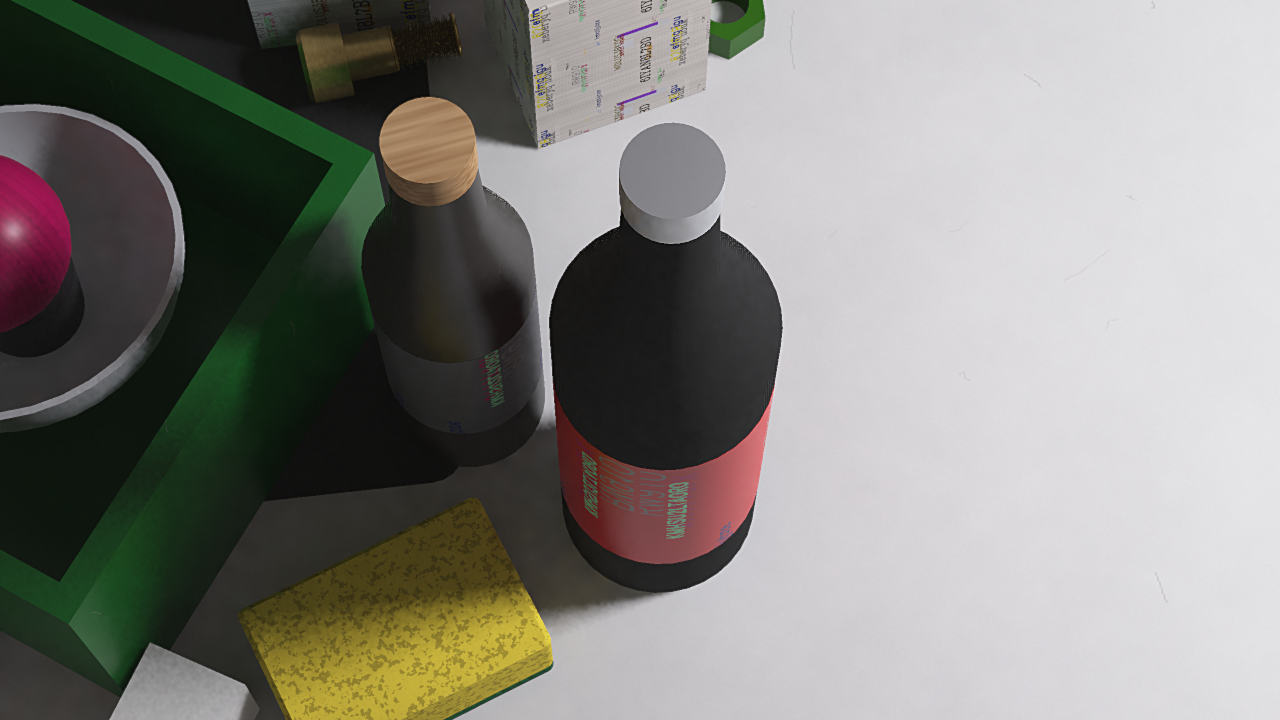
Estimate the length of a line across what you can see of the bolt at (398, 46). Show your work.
True size ≈ 6.6 cm
Edges: (303, 67), (458, 33)
Size in pixels = √((458 - 303)² + (67 - 33)²) = 159 px
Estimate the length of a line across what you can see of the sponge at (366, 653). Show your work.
True size ≈ 10.0 cm
Edges: (276, 698), (520, 579)
Size in pixels = √((520 - 276)² + (698 - 579)²) = 271 px
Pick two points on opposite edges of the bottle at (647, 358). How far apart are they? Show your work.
True size ≈ 7.3 cm
Edges: (552, 365), (779, 350)
Size in pixels = √((779 - 552)² + (365 - 350)²) = 227 px
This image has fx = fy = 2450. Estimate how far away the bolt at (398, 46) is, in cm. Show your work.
Depth = focal length · true size / size in pixels = 2450 · 6.6 / 159 = 101.7 cm
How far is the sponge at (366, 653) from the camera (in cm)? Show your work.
Depth = focal length · true size / size in pixels = 2450 · 10.0 / 271 = 90.4 cm
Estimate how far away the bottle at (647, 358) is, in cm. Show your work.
Depth = focal length · true size / size in pixels = 2450 · 7.3 / 227 = 78.8 cm
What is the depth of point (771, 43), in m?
1.04
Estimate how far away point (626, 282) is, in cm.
74.0
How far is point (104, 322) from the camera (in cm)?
93.8
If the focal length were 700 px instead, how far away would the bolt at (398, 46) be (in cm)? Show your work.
Depth = focal length · true size / size in pixels = 700 · 6.6 / 159 = 29.1 cm
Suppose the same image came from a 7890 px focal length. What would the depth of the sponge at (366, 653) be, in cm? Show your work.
Depth = focal length · true size / size in pixels = 7890 · 10.0 / 271 = 291.1 cm
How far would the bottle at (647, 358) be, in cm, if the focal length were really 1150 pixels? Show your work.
Depth = focal length · true size / size in pixels = 1150 · 7.3 / 227 = 37.0 cm
